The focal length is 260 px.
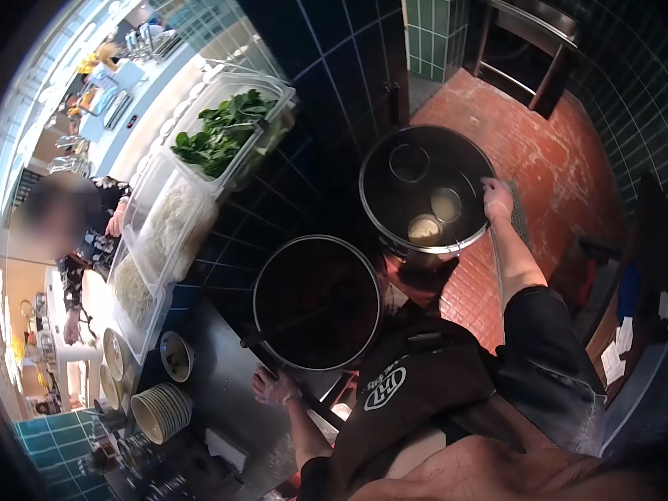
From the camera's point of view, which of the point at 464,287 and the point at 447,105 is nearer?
the point at 464,287

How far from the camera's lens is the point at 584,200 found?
43.00 inches

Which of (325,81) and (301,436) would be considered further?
(325,81)

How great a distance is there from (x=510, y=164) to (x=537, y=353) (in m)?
1.553

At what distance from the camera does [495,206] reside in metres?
0.507

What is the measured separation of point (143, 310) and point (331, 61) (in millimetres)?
751

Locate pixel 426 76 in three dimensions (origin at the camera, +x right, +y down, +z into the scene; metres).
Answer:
(0.616, -1.272, 1.441)

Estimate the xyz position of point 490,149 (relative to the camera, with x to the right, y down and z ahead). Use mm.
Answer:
(987, -683, 1332)

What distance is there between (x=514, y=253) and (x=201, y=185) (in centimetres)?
60.6

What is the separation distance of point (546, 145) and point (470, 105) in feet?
2.034

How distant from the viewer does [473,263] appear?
126.3 centimetres

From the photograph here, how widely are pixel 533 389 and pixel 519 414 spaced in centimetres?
2.9

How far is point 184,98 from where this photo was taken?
1.772 meters

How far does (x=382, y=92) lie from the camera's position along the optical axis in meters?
0.686

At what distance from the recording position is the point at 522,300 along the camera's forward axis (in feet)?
0.946

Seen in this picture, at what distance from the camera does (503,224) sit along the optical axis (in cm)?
47.2

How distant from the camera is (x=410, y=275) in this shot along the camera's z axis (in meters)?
1.092

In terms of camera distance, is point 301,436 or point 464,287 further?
point 464,287

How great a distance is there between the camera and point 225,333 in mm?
699

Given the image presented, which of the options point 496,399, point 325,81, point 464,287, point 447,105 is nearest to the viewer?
point 496,399

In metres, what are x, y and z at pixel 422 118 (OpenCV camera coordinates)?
(0.536, -0.853, 1.401)

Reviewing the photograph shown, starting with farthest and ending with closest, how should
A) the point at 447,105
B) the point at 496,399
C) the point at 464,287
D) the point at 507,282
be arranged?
the point at 447,105 > the point at 464,287 > the point at 507,282 > the point at 496,399

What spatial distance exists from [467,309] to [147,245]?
1418 mm
